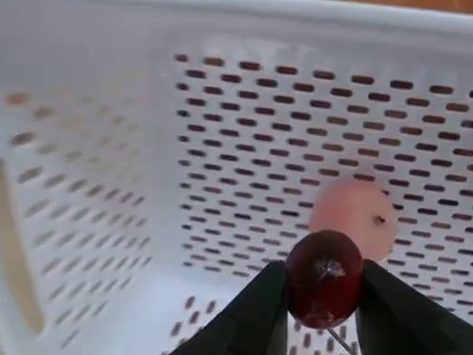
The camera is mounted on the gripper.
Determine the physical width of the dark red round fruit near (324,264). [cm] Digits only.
1.7
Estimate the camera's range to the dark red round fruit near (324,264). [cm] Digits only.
9.1
